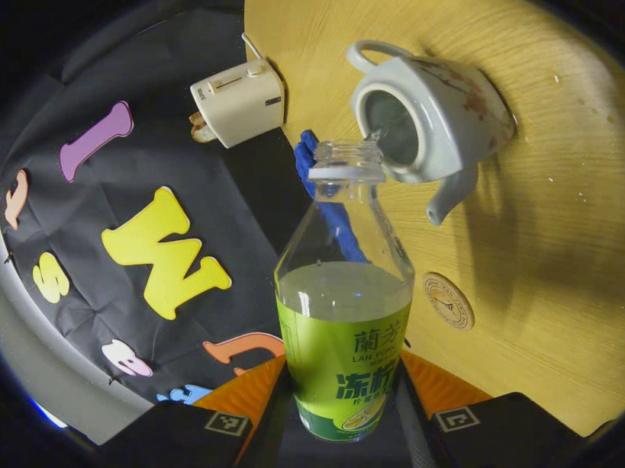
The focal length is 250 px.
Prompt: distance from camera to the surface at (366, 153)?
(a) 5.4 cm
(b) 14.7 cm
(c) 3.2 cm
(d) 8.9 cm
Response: d

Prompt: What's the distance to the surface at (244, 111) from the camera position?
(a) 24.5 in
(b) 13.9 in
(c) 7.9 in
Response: b

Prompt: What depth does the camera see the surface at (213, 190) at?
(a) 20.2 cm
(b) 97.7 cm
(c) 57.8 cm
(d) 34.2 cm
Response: c

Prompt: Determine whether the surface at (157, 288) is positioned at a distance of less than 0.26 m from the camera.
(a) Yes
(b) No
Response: b

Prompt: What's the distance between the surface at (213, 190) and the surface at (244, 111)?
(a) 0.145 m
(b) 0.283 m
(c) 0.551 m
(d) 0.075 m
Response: b

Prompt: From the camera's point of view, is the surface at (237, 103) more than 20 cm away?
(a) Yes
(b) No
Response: a

